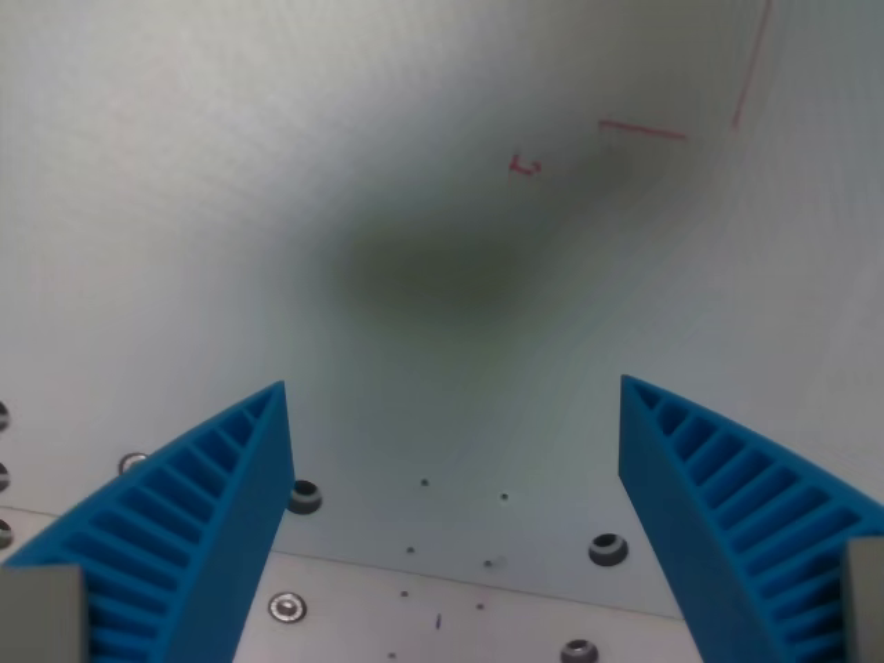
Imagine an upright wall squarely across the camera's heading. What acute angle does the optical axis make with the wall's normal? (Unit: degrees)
around 68°
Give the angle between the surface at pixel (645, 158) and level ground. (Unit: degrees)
around 0°
